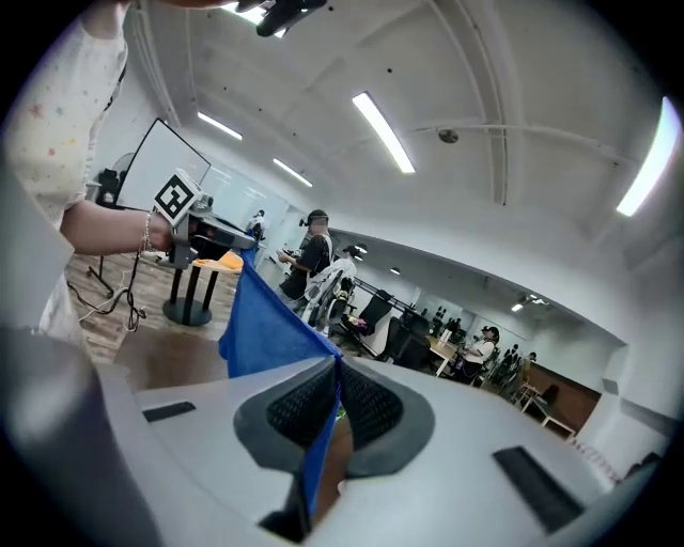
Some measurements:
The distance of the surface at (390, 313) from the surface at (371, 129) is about 3.23 m.
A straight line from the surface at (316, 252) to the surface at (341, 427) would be 1.16 m long.
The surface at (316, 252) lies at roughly 1.32 m from the camera.
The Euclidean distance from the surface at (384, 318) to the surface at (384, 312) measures 0.13 m.
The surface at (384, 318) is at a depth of 2.68 m.
